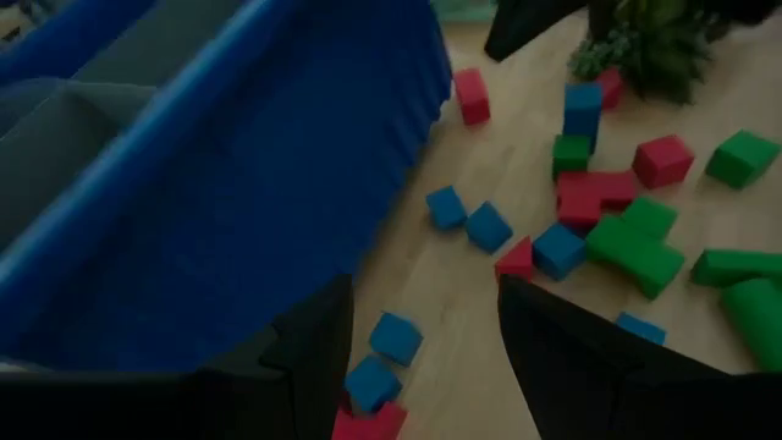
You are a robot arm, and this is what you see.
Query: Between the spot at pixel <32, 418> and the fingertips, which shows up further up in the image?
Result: the fingertips
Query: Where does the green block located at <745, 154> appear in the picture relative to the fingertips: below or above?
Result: above
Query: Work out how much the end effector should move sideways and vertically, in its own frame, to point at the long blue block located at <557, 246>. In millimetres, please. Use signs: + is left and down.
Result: -116, 65
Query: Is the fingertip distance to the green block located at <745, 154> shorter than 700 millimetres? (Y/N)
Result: Y
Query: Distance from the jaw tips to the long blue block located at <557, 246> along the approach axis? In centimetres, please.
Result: 18.6
